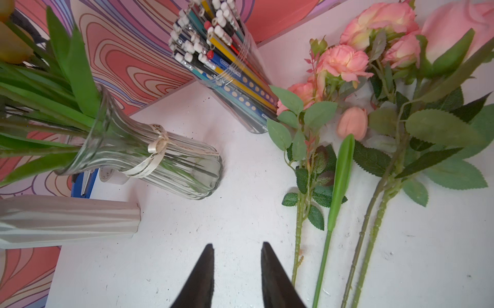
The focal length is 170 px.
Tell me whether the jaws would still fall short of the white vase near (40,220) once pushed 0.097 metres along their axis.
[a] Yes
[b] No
a
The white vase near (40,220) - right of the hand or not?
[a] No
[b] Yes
a
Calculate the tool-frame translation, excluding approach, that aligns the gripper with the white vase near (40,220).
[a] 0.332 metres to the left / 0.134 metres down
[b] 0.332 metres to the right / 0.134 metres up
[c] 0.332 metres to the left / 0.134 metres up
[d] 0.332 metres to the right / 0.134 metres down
a
